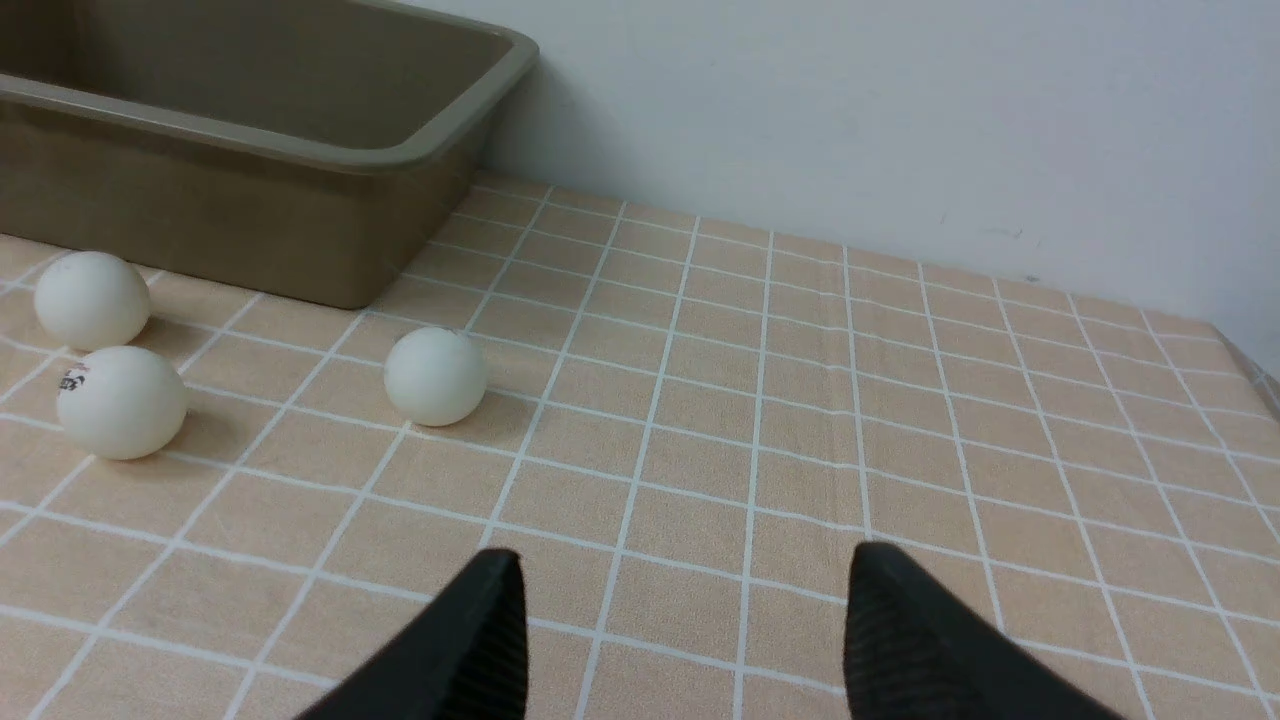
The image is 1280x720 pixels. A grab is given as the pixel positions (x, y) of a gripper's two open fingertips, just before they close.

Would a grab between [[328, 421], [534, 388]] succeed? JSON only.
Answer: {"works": true}

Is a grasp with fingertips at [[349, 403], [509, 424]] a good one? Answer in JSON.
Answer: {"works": true}

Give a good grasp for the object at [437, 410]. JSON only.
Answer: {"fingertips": [[343, 407], [522, 402]]}

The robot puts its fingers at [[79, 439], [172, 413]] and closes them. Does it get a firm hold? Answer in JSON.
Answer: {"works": false, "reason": "too_narrow"}

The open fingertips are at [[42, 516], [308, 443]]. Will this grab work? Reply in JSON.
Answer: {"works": false, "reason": "misses"}

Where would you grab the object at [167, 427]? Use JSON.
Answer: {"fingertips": [[46, 460], [213, 416]]}

